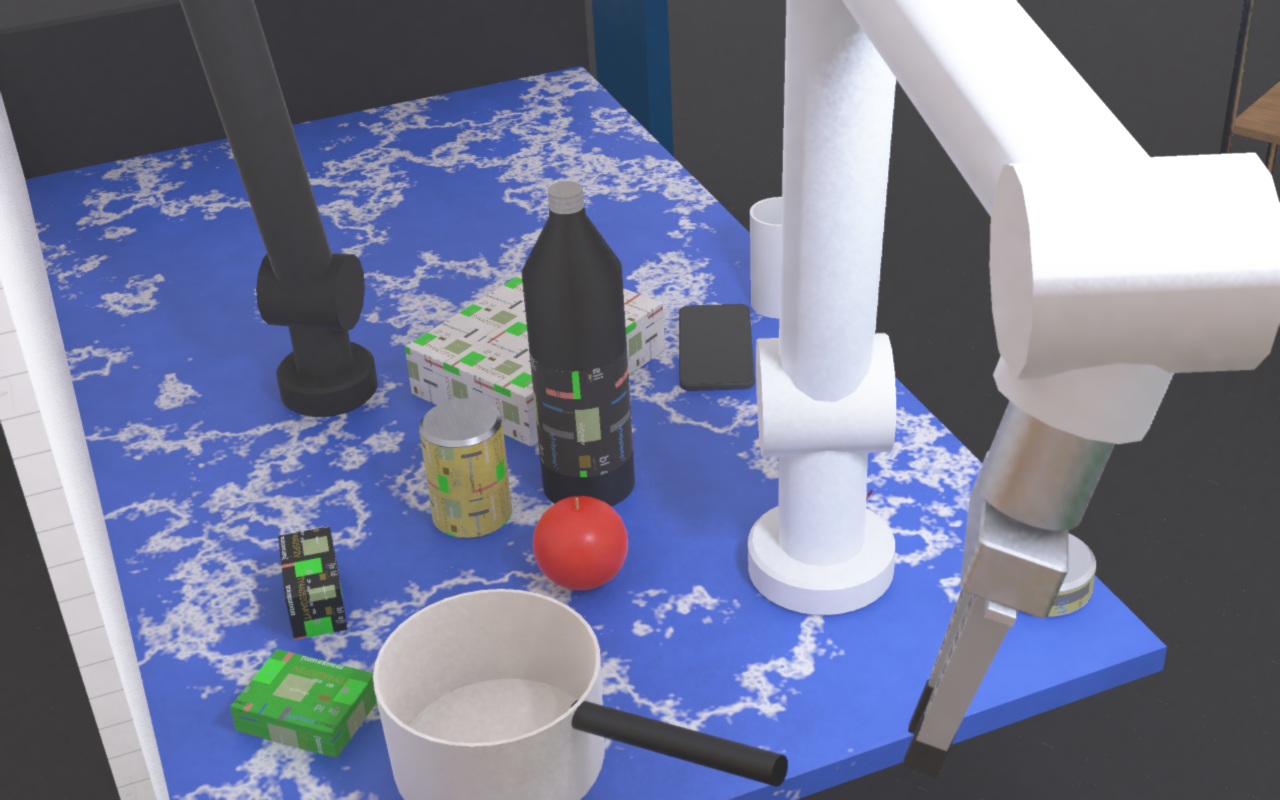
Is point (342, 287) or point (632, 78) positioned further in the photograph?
point (632, 78)

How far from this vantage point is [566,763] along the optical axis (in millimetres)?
1230

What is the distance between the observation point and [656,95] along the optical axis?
9.785ft

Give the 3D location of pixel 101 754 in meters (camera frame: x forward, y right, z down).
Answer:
(2.195, -0.705, 0.464)

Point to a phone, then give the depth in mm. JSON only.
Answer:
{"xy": [715, 347], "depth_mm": 1768}

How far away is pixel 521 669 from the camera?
1365mm

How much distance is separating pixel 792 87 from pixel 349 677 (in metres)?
0.59

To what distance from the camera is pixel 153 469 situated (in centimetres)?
164.7

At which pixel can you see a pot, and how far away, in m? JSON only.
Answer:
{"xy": [512, 691], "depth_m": 1.359}

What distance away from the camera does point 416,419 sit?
1.70m

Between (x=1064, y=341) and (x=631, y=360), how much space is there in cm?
104.2

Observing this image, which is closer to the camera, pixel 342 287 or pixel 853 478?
pixel 853 478

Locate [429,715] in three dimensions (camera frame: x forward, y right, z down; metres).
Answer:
(1.341, -0.168, 0.252)

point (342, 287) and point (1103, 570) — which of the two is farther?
point (1103, 570)

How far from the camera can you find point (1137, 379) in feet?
2.41

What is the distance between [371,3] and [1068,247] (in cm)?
171.8

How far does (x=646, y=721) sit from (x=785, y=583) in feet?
0.88

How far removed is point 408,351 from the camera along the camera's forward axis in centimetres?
170.3

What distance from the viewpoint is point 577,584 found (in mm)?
1435
